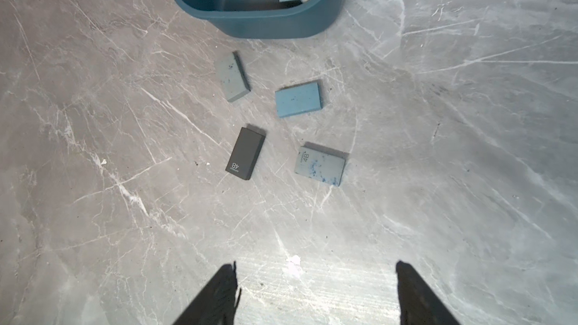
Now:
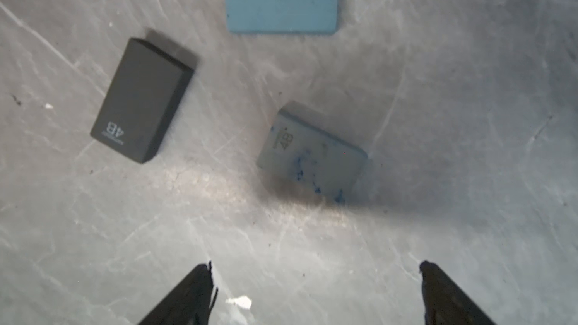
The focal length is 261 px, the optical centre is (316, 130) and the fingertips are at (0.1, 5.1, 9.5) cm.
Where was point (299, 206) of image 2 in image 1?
[318, 194]
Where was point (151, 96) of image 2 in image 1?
[249, 149]
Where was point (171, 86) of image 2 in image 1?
[256, 144]
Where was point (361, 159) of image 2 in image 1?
[343, 162]
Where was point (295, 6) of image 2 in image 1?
[303, 101]
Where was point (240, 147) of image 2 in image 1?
[287, 167]
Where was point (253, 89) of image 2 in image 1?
[291, 139]
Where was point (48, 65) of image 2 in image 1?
[209, 146]
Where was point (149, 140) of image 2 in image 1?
[248, 168]
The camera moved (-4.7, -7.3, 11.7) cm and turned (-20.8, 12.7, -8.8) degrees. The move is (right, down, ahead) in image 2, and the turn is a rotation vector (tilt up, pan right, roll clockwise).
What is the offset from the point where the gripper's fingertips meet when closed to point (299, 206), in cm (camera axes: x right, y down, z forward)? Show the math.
Match in image 1: (318, 194)
Lens distortion: small
With the camera's turn undone = (318, 194) rotated by (20.8, -12.7, 8.8) degrees = (257, 93)
Shift in y = 93 - 206 = -113 px
Pixels from centre = 93 - 130 = -37 px
Depth = (focal length * move down - pixels from centre * move ahead) / shift = (261 * (-7.3) - (-37) * 11.7) / (-113) = (-1905.3 - (-432.9)) / (-113) = -1472.4 / (-113) = 13.0 cm
Right of the camera ~ -0.8 cm
Down from the camera ~ 3.6 cm
From the fingertips = (right, down, depth) - fingertips = (-0.8, 3.6, 13.0) - (0.1, 5.1, 9.5) = (-0.9, -1.5, 3.5) cm
Between the fingers? no
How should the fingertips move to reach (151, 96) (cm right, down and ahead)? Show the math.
Match in image 1: (249, 149)
Lens distortion: small, but non-square pixels can throw off triangulation
Depth ~ 10.9 cm
Right of the camera = (x - centre x) * depth / focal length = (151 - 316) * 10.9 / 261 = -6.9 cm
Down from the camera = (y - centre y) * depth / focal length = (96 - 130) * 10.9 / 261 = -1.4 cm
From the fingertips = (right, down, depth) - fingertips = (-6.9, -1.4, 10.9) - (0.1, 5.1, 9.5) = (-7.0, -6.5, 1.4) cm
Between the fingers? no
